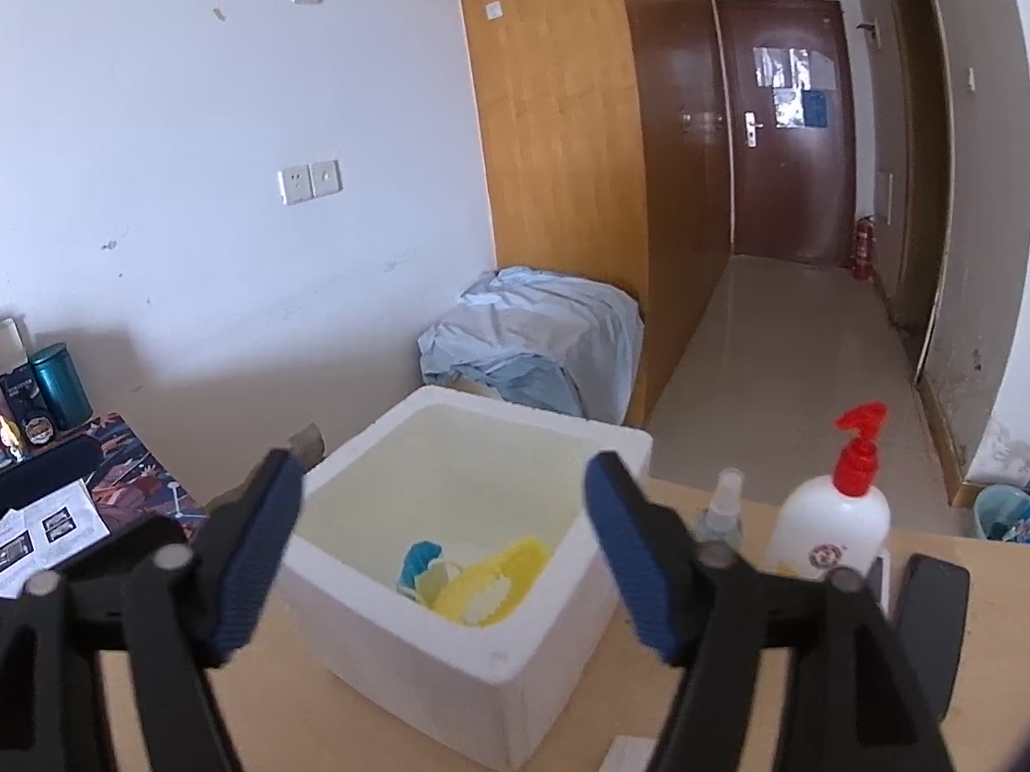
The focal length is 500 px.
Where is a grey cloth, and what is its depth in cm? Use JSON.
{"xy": [551, 341], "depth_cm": 133.5}
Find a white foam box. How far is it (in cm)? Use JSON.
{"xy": [461, 472], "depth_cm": 34.8}
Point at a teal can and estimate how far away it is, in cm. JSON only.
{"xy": [54, 366], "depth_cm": 68.0}
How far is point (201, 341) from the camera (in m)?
1.003
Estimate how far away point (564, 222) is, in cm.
161.8
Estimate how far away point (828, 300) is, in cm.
241.8
